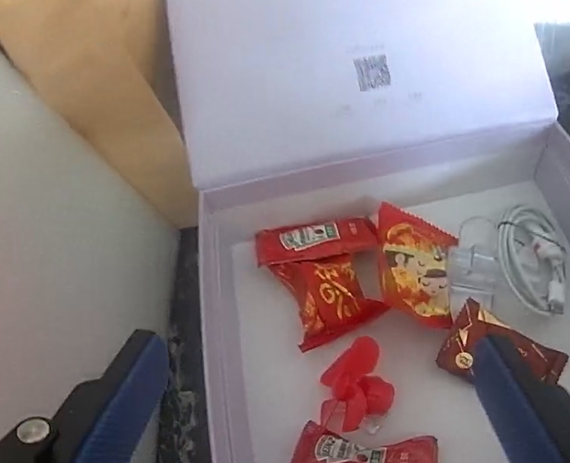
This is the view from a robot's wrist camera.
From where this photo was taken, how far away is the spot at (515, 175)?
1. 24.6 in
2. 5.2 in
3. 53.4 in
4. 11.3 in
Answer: 4.
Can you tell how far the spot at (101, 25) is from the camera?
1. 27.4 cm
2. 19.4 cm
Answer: 2.
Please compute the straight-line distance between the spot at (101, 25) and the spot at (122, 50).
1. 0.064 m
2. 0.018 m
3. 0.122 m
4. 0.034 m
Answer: 2.
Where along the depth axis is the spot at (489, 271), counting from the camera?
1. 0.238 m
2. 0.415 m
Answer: 1.
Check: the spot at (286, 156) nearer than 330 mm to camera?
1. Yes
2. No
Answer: 1.
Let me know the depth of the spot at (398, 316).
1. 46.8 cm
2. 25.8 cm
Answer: 2.
